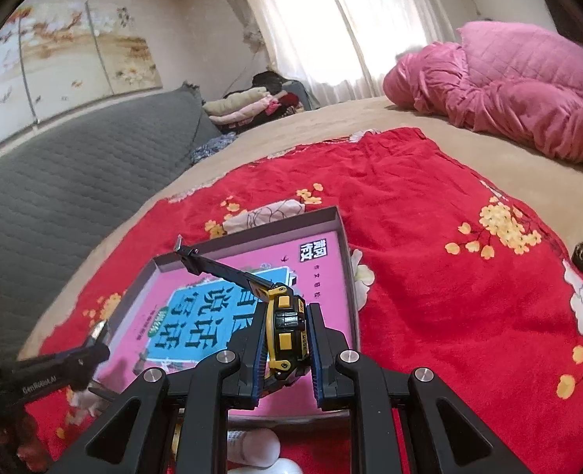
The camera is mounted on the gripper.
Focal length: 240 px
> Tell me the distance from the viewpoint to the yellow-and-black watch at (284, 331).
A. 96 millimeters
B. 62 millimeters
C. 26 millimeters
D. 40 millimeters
A.
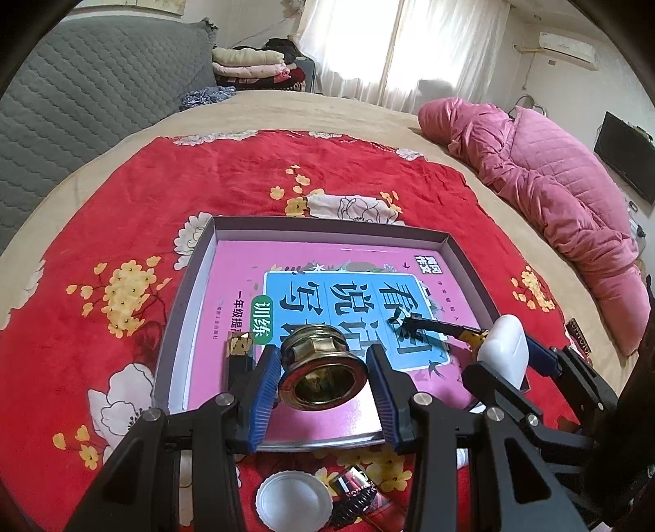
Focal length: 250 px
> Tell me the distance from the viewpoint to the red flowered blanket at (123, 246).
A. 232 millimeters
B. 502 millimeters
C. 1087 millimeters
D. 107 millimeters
A.
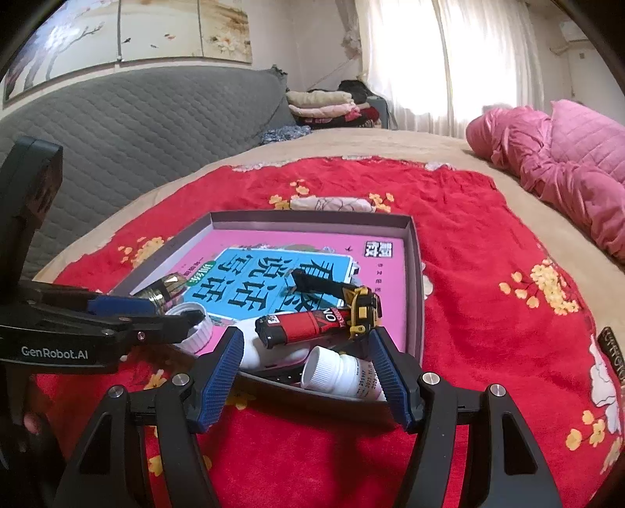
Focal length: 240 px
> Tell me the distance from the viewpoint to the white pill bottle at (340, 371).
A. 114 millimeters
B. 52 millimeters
A.
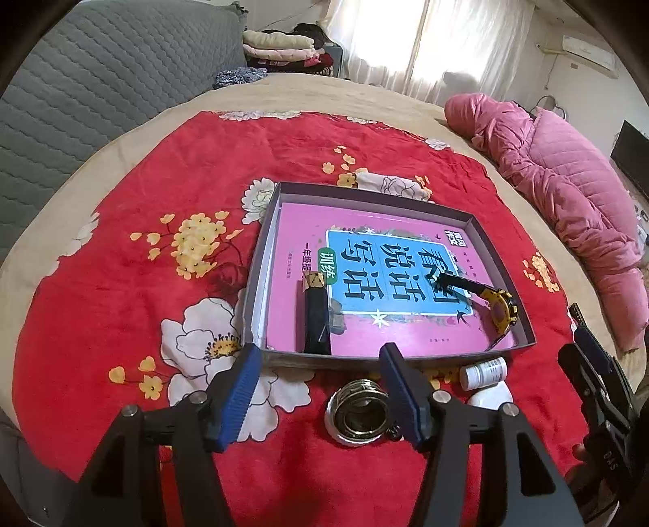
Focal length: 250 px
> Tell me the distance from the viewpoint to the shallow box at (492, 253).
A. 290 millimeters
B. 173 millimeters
A.
